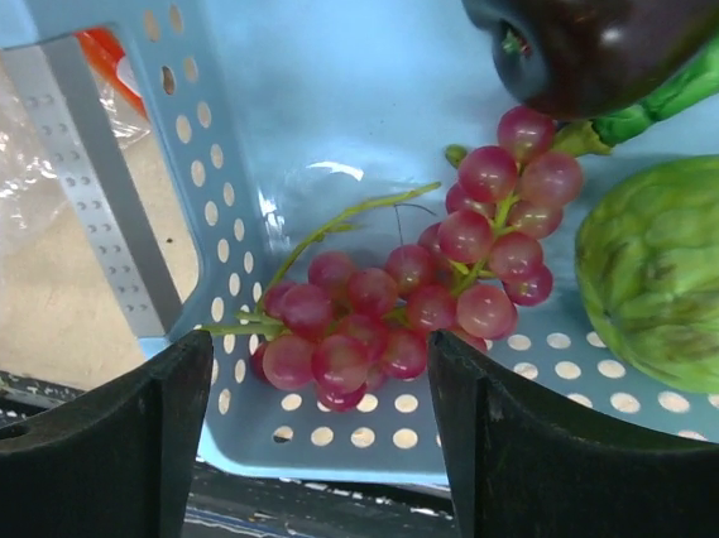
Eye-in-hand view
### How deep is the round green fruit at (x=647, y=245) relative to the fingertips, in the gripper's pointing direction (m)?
0.015m

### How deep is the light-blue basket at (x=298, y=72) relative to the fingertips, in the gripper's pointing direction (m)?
0.085m

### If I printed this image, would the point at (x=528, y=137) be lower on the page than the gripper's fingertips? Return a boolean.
false

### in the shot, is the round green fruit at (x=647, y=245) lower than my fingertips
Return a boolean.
false

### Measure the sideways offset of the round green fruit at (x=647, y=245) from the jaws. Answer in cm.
right 9.4cm

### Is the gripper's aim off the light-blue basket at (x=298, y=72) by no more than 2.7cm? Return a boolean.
false

